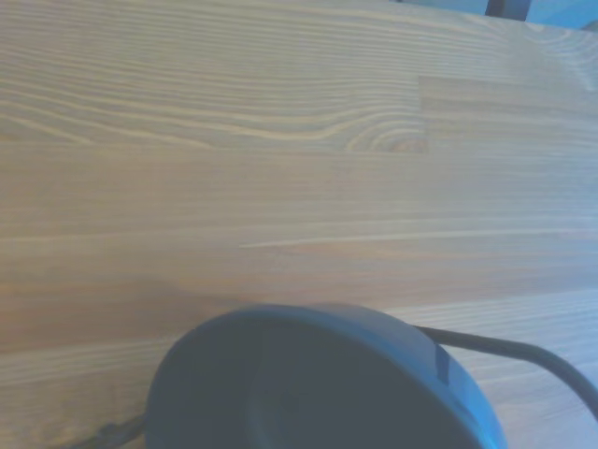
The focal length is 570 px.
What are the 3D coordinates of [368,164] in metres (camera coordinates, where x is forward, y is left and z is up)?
(0.298, -0.037, 0.033)

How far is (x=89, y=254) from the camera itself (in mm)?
236

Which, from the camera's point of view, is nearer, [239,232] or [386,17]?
[239,232]

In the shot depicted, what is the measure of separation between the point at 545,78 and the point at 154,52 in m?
0.240

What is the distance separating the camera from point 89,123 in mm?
246

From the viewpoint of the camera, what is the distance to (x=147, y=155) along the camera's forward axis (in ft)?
0.831

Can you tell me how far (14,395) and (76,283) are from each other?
0.151 feet

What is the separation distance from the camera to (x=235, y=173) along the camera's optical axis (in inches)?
10.56

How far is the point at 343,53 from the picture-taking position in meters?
0.305

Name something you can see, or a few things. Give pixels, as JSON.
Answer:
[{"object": "dark rack wire", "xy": [523, 356]}]

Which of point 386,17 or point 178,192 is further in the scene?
point 386,17

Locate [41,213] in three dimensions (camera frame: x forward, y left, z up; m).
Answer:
(0.232, 0.102, 0.006)

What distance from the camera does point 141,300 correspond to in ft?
0.789

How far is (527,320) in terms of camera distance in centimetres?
31.9

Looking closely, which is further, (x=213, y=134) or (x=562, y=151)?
(x=562, y=151)

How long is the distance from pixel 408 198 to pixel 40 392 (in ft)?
0.635

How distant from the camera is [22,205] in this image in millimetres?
230

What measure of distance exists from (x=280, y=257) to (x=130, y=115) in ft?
0.304
